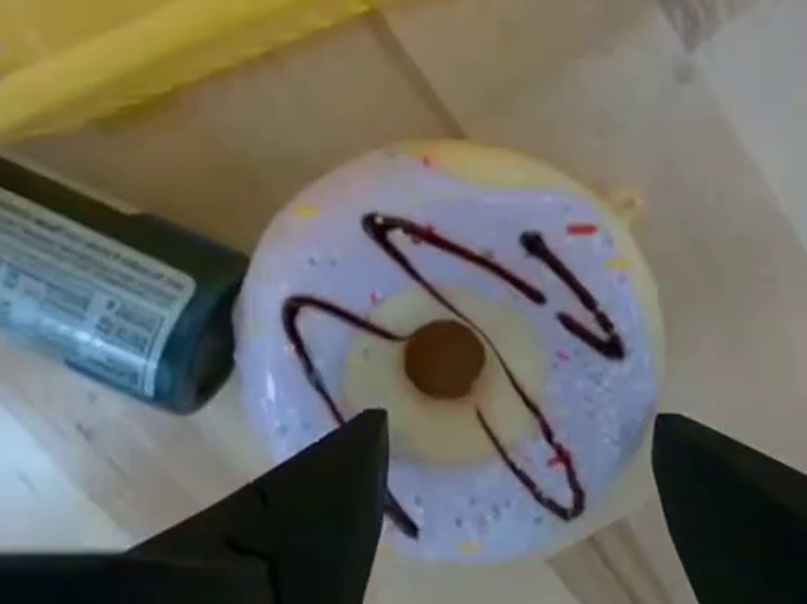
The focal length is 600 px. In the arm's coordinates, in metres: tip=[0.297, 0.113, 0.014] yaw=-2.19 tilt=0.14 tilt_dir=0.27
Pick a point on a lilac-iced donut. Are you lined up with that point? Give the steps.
Lilac-iced donut: at (452, 376)
Spot straight below the gripper: (524, 434)
Offset right in the picture ≈ -0.014 m
Offset up in the picture ≈ 0.008 m
Picture right, in the arm's axes = (cos(yaw), sin(yaw)) = (cos(-2.19), sin(-2.19)) = (-0.580, -0.814)
Picture up, in the arm's axes = (-sin(yaw), cos(yaw)) = (0.814, -0.580)
Move = offset right * picture right + offset up * picture up = -0.014 * (-0.580, -0.814) + 0.008 * (0.814, -0.580) = (0.015, 0.007) m
Target = tip + move = (0.297, 0.113) + (0.015, 0.007) = (0.312, 0.120) m
Length of the move = sqrt(0.015^2 + 0.007^2) = 0.017 m
Lined up (within 0.02 m)? 0.017 < 0.02, so yes
